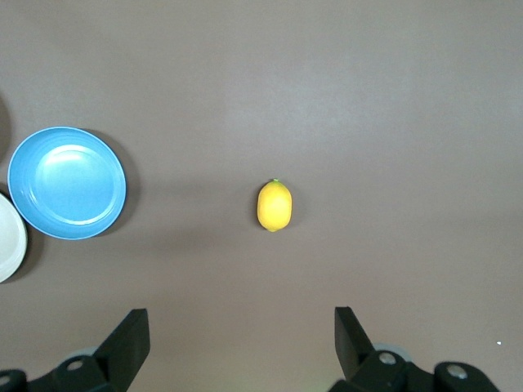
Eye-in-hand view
The scene depth at the lemon is 54.0 centimetres.
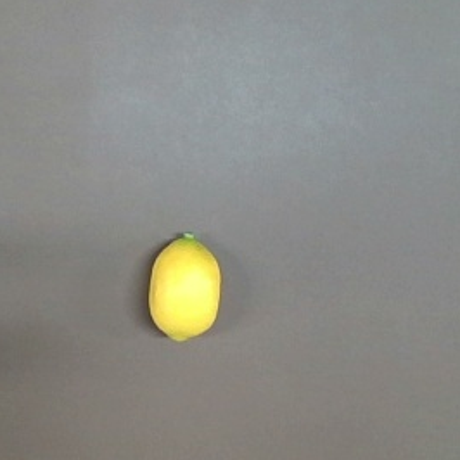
The scene depth at the lemon is 56.4 centimetres.
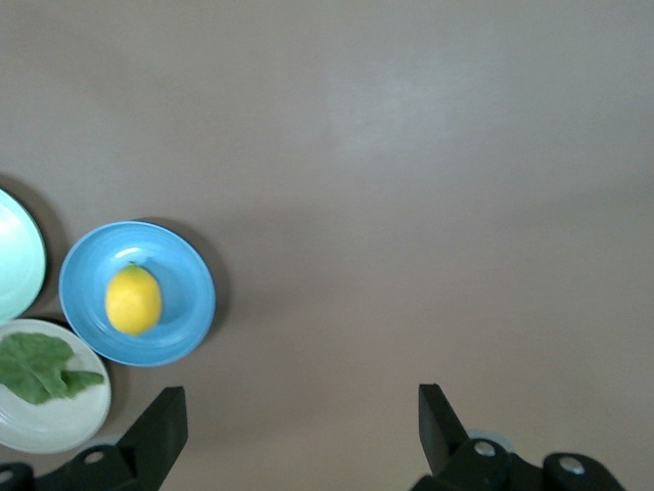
The scene depth at the blue plate at <119, 244> is 51.7 centimetres.
